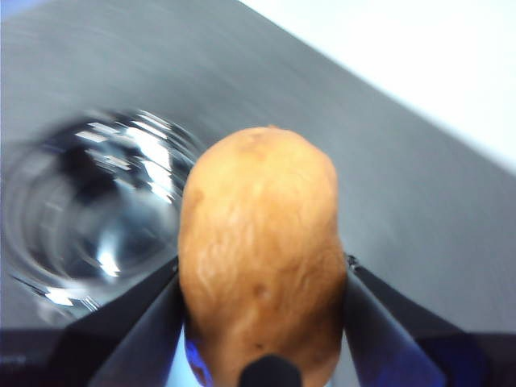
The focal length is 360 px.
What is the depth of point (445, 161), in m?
0.664
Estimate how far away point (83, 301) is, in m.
0.352
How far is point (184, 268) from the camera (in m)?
0.102
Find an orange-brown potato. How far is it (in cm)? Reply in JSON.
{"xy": [262, 269], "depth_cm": 9.1}
